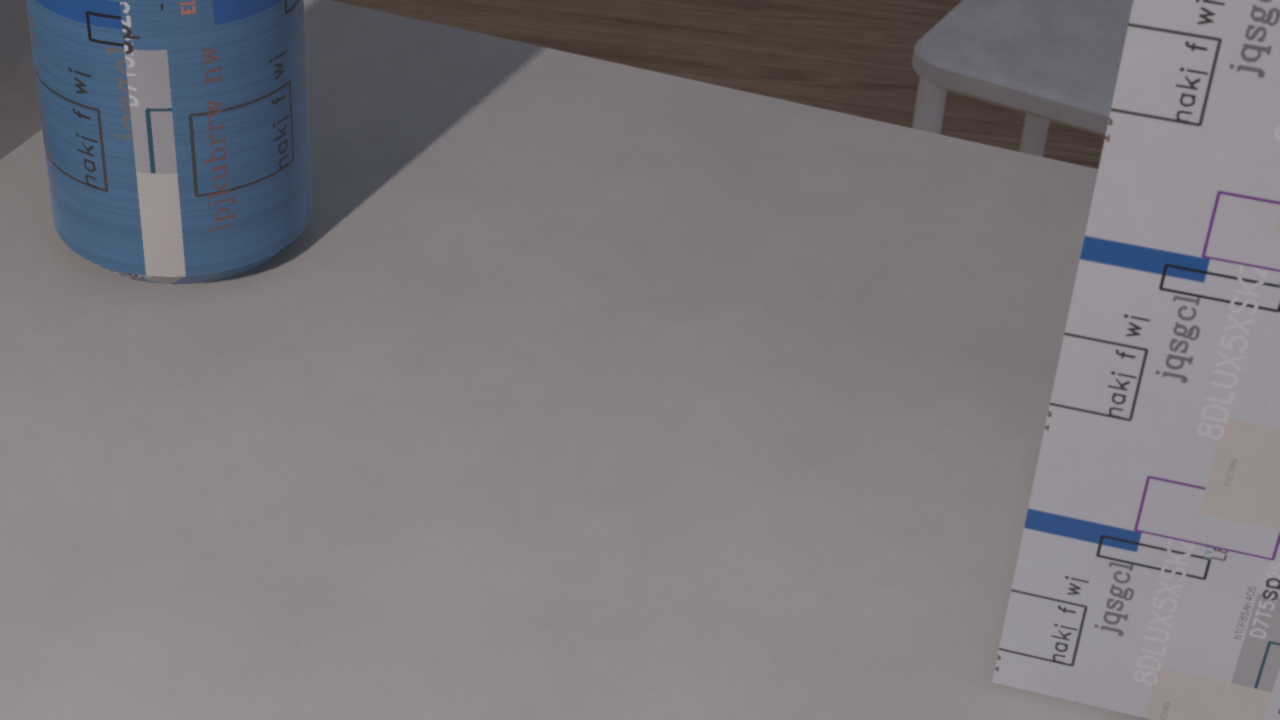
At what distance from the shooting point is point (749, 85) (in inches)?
114.93

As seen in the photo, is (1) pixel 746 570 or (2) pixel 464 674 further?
(1) pixel 746 570

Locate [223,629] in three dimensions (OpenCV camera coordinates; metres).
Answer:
(-0.083, 0.054, 0.413)

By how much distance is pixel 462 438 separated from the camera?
1.539 ft

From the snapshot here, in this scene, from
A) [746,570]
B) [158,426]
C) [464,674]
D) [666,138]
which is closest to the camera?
[464,674]

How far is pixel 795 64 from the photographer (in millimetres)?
2982

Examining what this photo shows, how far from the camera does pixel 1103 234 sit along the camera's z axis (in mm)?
351

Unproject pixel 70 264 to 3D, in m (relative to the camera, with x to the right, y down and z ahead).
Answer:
(-0.143, -0.024, 0.520)

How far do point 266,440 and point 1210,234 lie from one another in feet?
0.718

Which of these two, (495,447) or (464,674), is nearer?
(464,674)

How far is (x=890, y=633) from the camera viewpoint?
423 mm

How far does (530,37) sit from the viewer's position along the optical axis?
118.36 inches

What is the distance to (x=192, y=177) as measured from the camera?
0.492 m

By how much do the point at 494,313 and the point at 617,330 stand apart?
3.1cm

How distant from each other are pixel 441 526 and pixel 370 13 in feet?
0.833

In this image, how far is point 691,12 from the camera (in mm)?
3106

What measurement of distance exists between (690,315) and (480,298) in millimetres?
53

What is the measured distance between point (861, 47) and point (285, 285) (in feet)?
8.511

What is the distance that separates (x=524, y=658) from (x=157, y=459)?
0.103m

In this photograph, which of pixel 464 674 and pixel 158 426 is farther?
pixel 158 426

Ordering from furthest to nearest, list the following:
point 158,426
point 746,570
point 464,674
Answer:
point 158,426 → point 746,570 → point 464,674

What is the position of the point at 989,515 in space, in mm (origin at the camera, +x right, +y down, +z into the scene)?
(77, 34, 457)

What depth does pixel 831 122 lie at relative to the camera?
0.605 meters
